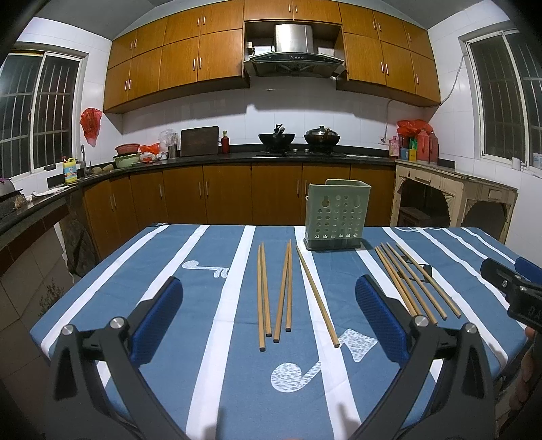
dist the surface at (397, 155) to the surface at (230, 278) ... 2.19 m
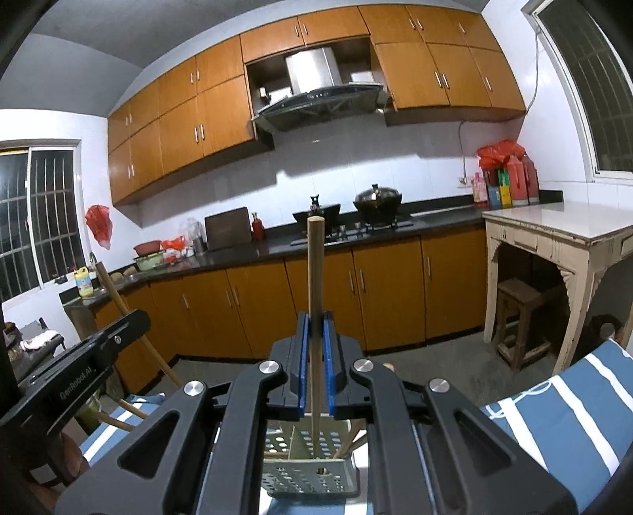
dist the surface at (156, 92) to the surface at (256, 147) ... 1.16 m
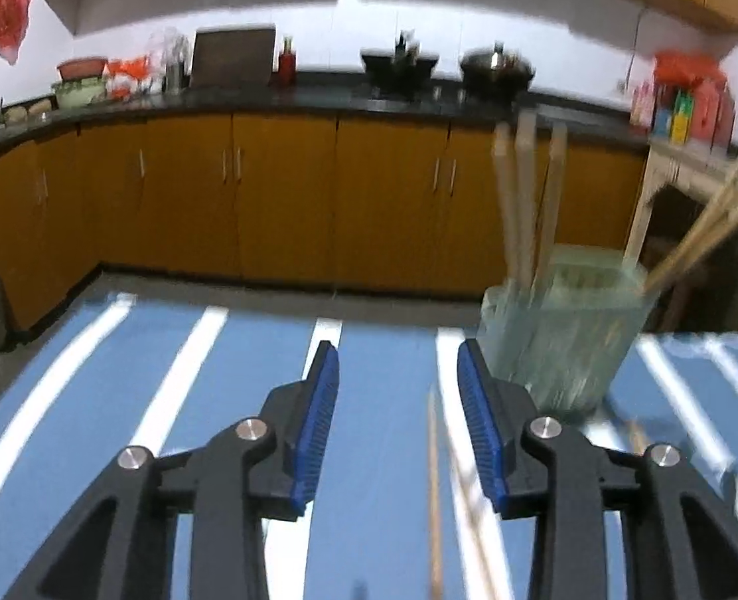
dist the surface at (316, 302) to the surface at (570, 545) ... 1.58 m
